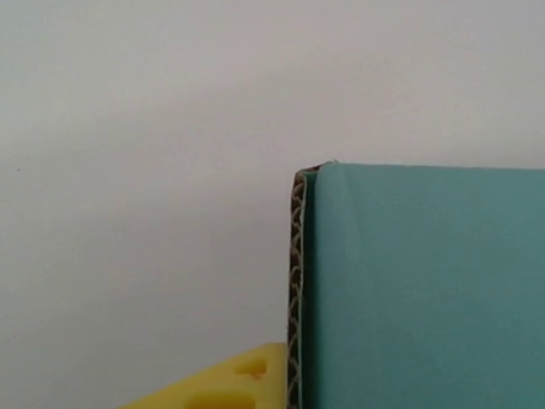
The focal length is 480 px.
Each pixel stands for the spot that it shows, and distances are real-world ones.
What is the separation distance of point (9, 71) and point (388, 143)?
0.169 m

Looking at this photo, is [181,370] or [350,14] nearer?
[181,370]

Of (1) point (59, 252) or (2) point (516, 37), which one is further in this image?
(2) point (516, 37)

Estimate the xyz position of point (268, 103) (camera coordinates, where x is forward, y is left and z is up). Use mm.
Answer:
(205, 2, 43)

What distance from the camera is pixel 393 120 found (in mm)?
200

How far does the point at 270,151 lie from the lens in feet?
0.627

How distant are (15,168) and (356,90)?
0.141 meters

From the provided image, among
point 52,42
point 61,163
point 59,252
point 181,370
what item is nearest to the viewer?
point 181,370

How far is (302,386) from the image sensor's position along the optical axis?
0.237 ft

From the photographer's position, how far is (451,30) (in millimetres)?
232

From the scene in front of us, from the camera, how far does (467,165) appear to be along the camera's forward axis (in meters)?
0.186

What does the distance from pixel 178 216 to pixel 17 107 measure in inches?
3.56

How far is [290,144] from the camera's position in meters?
0.193

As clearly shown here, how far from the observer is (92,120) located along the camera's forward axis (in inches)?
7.89

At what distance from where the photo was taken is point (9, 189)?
182 mm

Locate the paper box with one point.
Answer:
[490,300]

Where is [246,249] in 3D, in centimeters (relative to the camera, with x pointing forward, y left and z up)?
(16.8, 0.9, -1.6)

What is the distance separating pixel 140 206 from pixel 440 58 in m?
0.151
